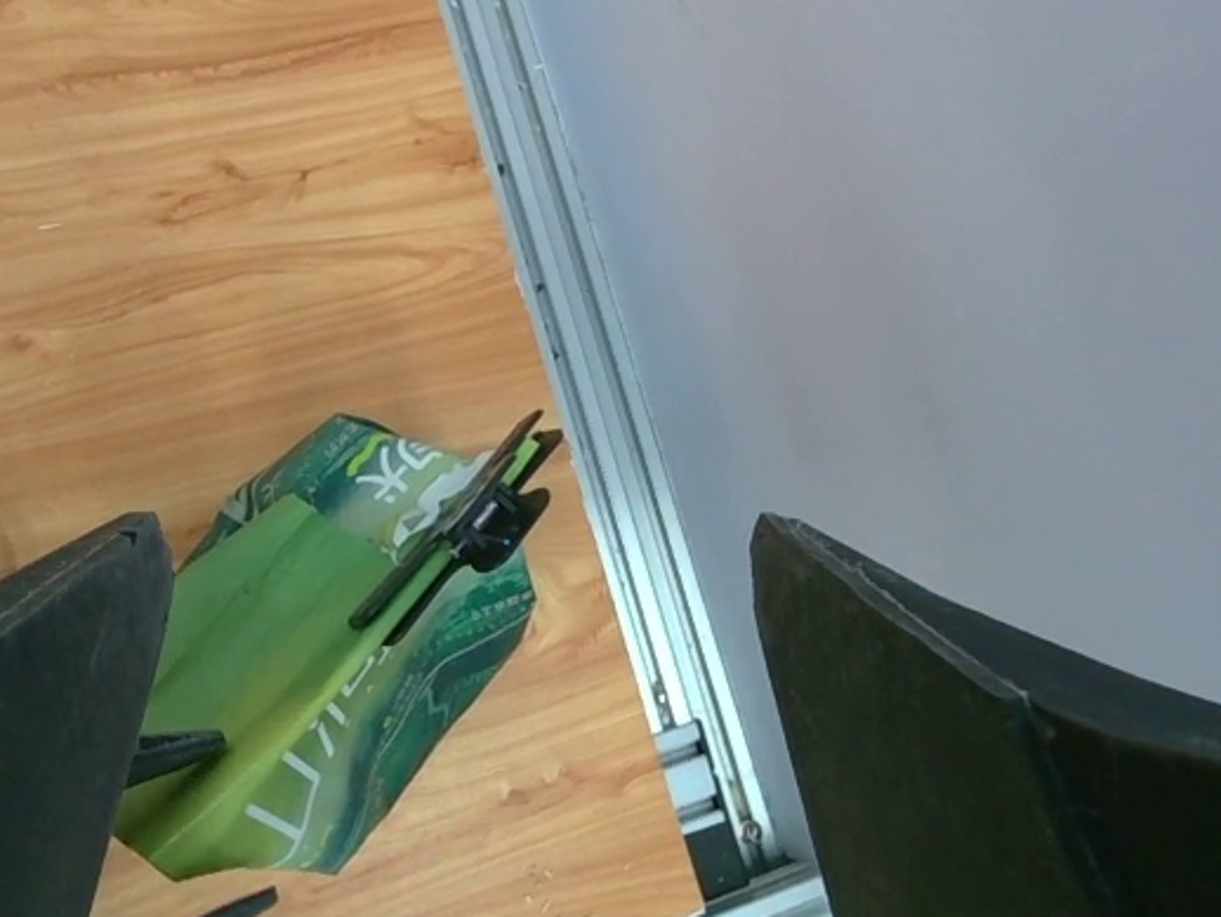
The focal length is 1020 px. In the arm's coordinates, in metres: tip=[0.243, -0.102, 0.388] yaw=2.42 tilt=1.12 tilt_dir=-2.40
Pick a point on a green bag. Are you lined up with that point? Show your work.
Green bag: at (354, 583)
Going straight down, the gripper lands at: (352, 600)
Offset right in the image ≈ 0.001 m
Offset up in the image ≈ 0.006 m
Image right, in the arm's axes = (cos(yaw), sin(yaw)) = (cos(2.42), sin(2.42)) = (-0.751, 0.661)
Image up, in the arm's axes = (-sin(yaw), cos(yaw)) = (-0.661, -0.751)
Move = offset right × image right + offset up × image up = 0.001 × (-0.751, 0.661) + 0.006 × (-0.661, -0.751) = (-0.005, -0.004) m
Target = tip + move = (0.243, -0.102) + (-0.005, -0.004) = (0.238, -0.106) m
Distance to move = √((-0.005)² + (-0.004)²) = 0.006 m
Lined up (within 0.02 m)? 0.006 < 0.02, so yes
